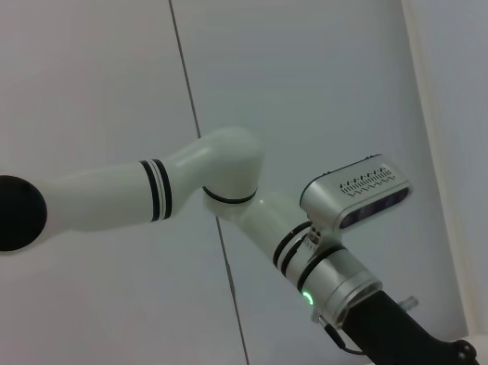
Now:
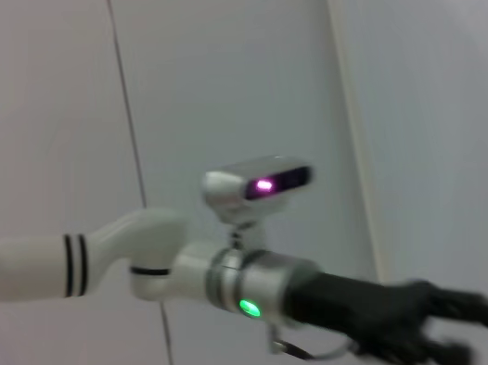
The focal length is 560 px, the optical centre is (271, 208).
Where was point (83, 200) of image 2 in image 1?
[147, 152]
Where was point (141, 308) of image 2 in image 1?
[207, 259]
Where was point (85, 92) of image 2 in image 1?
[143, 41]
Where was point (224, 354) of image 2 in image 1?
[289, 303]
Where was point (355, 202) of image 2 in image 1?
[424, 147]
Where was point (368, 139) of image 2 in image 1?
[438, 79]
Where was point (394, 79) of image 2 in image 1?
[468, 10]
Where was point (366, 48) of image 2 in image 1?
out of view
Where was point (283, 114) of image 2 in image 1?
[346, 56]
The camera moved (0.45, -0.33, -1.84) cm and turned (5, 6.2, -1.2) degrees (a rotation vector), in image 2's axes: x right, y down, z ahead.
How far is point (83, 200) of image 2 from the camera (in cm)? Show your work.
Same point in image 1: (147, 152)
Lens distortion: small
With the camera's turn undone = (147, 152) rotated by (-5, -6.2, 1.2) degrees = (83, 197)
Disparity in y = 197 - 200 = -3 px, too small to triangulate
Depth by eye ≈ 78.1 cm
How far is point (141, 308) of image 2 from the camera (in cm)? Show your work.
Same point in image 1: (207, 259)
Lens distortion: small
With the camera's turn undone = (207, 259) rotated by (-5, -6.2, 1.2) degrees = (142, 308)
Disparity in x = 142 - 141 = 1 px, too small to triangulate
Depth by eye ≈ 81.0 cm
